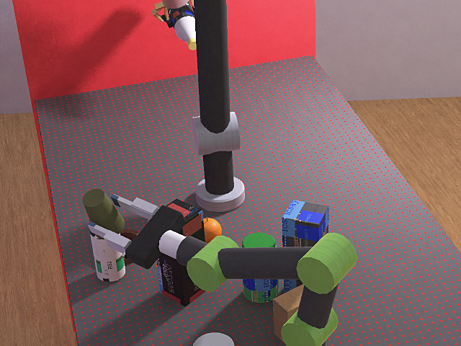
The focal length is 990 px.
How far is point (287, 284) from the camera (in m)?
2.043
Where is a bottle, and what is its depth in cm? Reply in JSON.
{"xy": [184, 24], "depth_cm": 258.6}
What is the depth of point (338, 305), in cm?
202.5
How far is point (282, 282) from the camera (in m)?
2.095
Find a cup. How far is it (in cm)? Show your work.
Position in the image: (102, 211)
Opposite edges: (86, 192), (117, 234)
Apparent size = sqrt((117 - 86)^2 + (234 - 192)^2) = 52 px
Actual size: about 10.6 cm
Depth = focal length * actual size / apparent size = 990 * 10.6 / 52 = 201.8 cm
